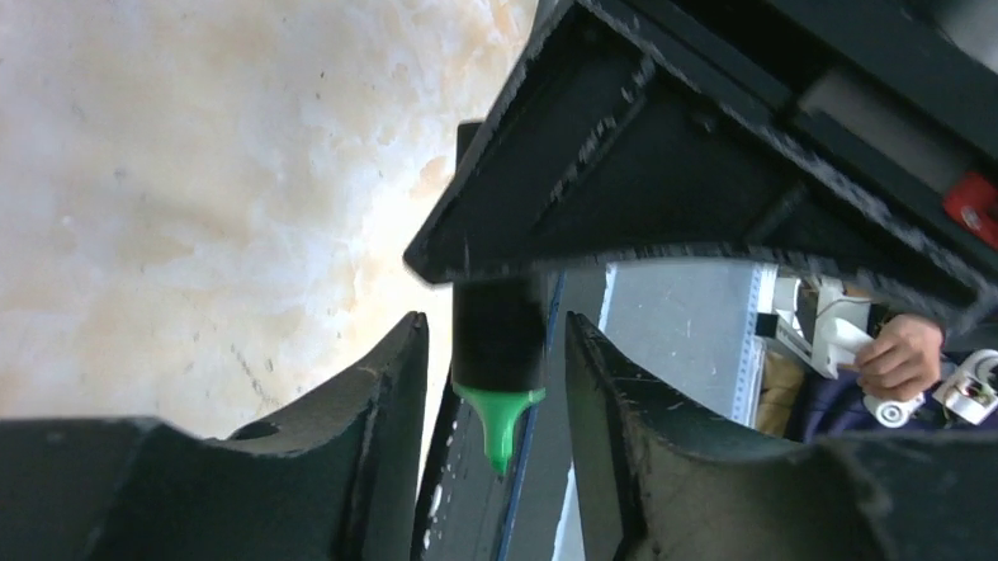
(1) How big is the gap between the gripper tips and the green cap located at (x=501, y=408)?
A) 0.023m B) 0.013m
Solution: A) 0.023m
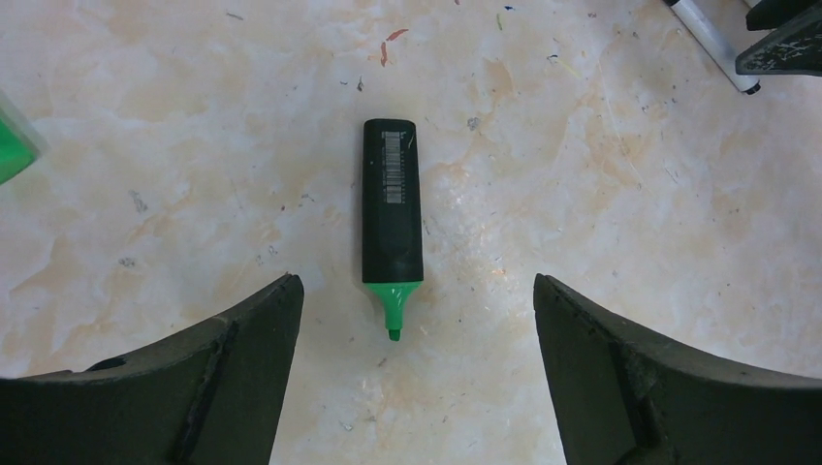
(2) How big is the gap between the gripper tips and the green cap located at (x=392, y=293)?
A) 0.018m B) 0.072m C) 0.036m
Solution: C) 0.036m
